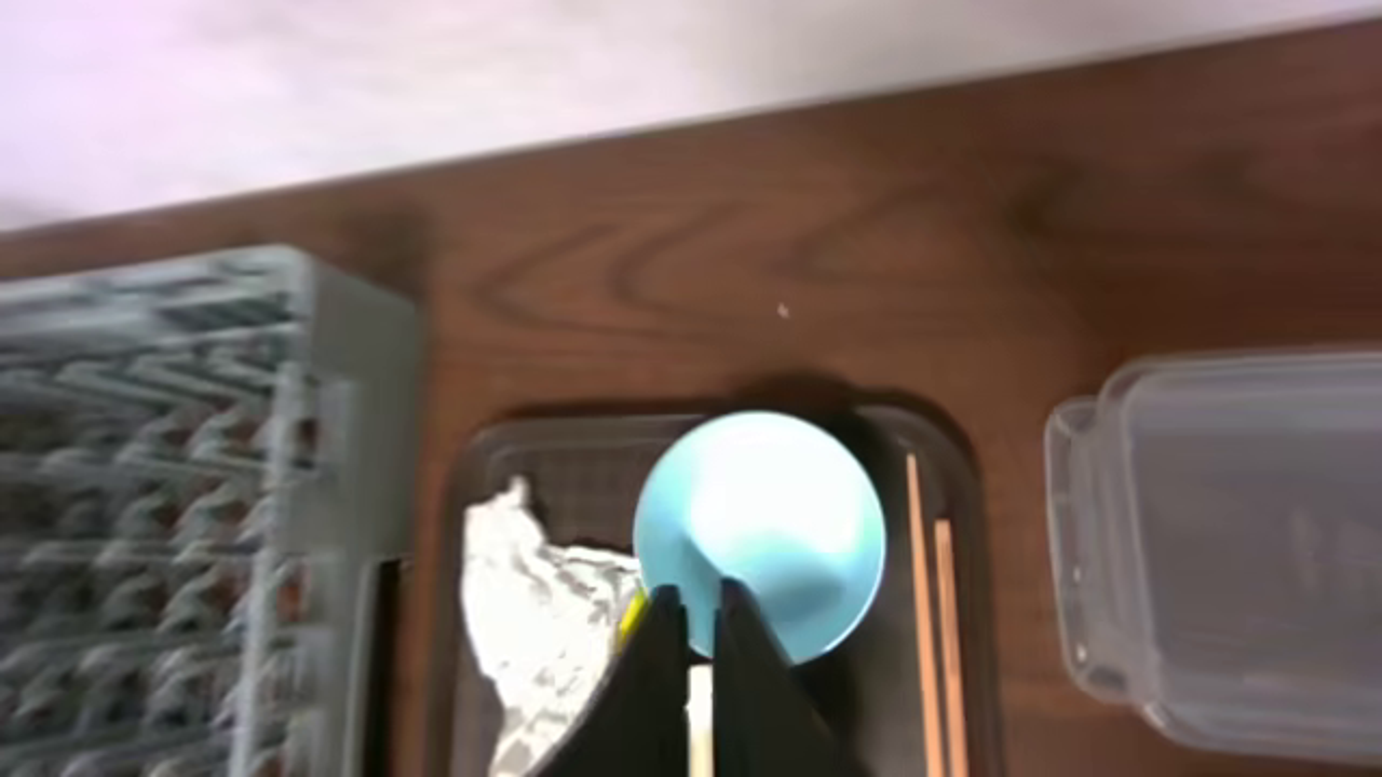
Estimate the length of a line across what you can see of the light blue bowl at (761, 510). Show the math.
Real size ≈ 12.0 cm
Edge pixels: (636, 526), (884, 544)
Apparent size = sqrt((884 - 636)^2 + (544 - 526)^2) = 249 px
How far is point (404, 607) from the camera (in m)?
0.423
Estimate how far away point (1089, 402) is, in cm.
35.3
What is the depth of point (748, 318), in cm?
41.7
